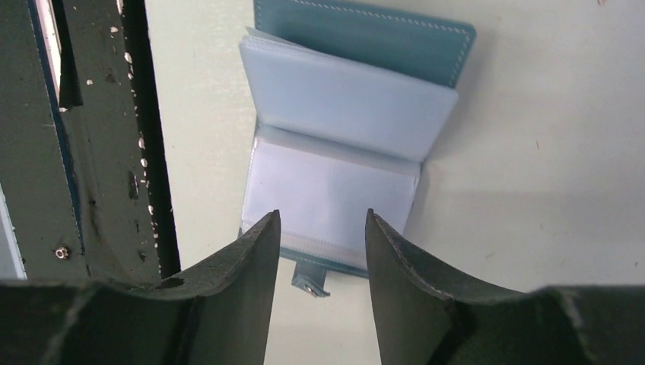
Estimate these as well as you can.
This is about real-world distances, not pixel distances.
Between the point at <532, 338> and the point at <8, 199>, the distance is 0.33 m.
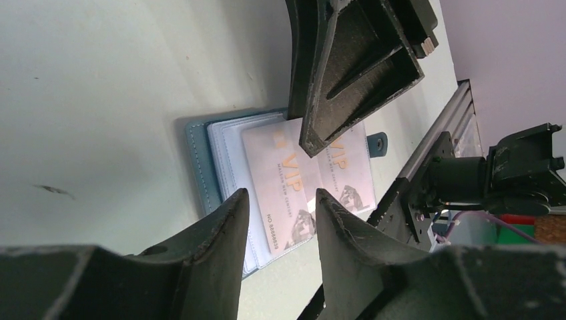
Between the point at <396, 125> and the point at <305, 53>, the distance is 0.21 m.
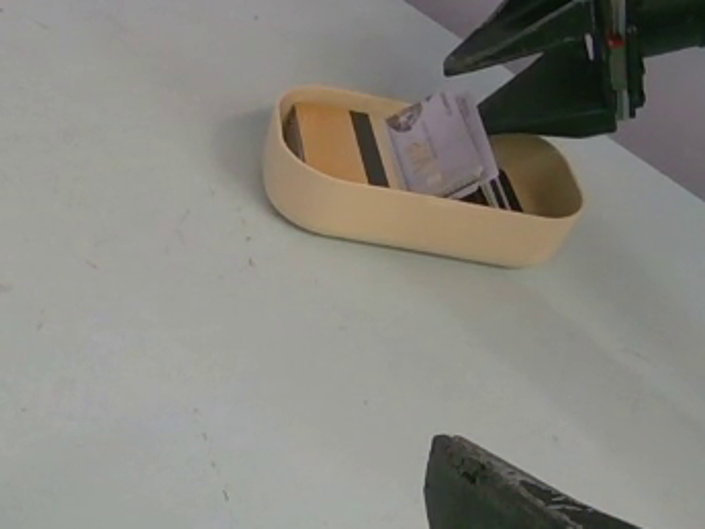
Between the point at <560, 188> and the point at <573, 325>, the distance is 0.10 m.
